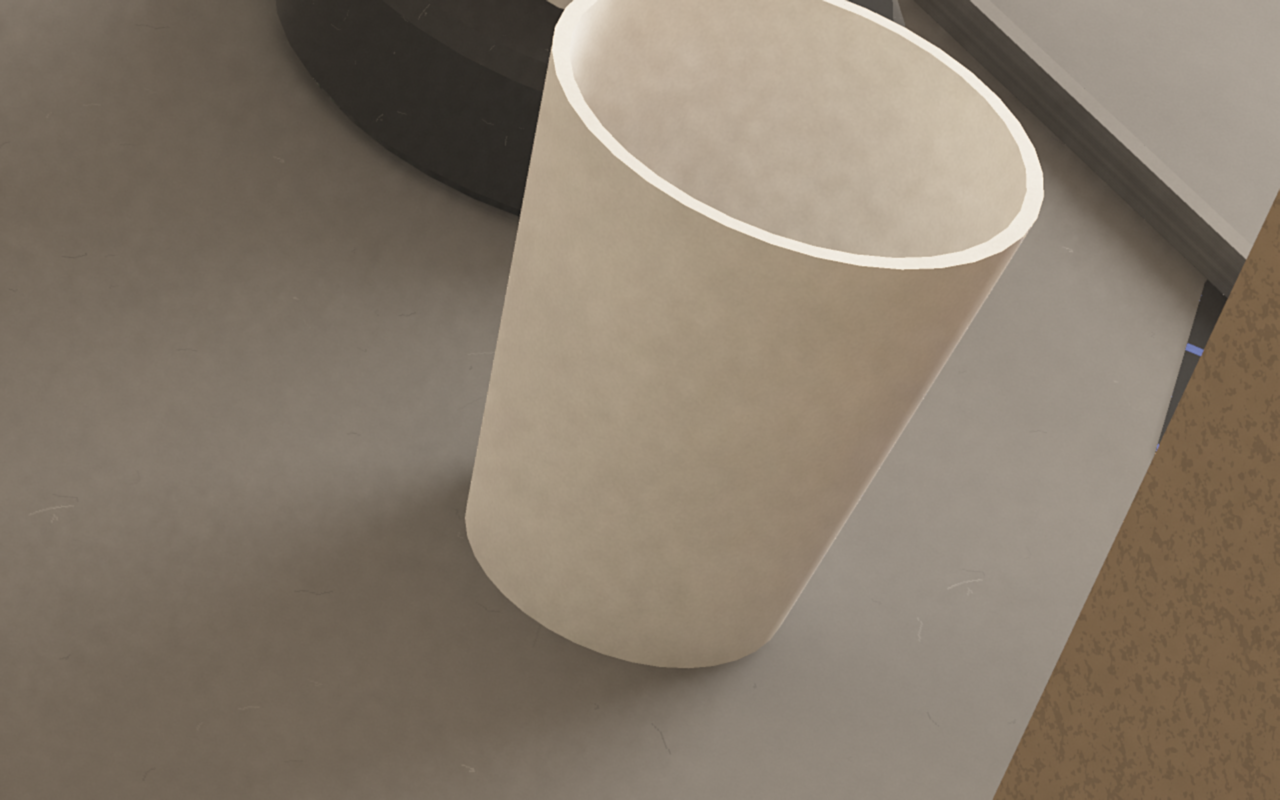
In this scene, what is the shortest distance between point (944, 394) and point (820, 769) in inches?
5.08

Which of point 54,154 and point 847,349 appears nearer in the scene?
point 847,349

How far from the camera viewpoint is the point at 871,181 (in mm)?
777

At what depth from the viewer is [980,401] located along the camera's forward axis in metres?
0.87

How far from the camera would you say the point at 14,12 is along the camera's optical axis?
87.2cm

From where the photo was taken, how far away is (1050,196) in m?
0.94

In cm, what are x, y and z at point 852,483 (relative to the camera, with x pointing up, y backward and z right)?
(-1.4, -75.0, 3.7)

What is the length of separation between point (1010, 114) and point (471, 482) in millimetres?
117

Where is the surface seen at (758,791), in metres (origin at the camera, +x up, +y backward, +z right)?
(-0.067, -0.746, 0.020)

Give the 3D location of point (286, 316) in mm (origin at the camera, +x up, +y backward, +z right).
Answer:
(16, -816, -66)

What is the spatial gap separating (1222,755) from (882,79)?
0.759 ft

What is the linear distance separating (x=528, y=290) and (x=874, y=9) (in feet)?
0.63

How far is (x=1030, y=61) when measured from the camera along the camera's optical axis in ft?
3.16

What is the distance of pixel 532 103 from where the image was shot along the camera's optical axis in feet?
2.79

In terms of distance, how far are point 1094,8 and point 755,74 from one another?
25.0cm

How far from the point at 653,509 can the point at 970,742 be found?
79 mm

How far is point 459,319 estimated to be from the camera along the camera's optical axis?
0.83 meters

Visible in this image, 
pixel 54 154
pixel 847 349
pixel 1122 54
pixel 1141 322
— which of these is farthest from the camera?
pixel 1122 54

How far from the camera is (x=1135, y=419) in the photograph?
2.881 ft

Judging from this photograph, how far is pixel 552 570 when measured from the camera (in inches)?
29.81

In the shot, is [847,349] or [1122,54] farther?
[1122,54]

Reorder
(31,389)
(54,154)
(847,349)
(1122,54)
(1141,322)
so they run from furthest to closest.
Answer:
(1122,54) → (1141,322) → (54,154) → (31,389) → (847,349)
